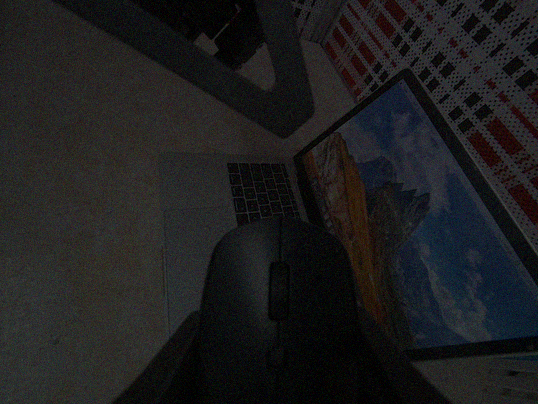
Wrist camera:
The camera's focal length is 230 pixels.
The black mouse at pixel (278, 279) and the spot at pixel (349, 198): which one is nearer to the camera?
black mouse at pixel (278, 279)
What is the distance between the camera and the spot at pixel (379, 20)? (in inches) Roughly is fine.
22
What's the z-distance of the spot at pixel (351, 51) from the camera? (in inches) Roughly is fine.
25
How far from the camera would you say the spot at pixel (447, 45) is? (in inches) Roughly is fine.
17
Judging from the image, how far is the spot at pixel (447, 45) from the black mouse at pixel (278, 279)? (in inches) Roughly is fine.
24
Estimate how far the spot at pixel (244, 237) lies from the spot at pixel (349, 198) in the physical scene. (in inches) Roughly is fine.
10
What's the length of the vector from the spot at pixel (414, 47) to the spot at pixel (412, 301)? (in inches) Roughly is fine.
20
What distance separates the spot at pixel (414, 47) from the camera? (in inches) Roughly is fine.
19
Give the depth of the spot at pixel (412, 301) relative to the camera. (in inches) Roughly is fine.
10
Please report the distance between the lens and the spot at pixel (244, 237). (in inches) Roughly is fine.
3
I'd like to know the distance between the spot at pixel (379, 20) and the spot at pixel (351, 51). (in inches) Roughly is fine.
4
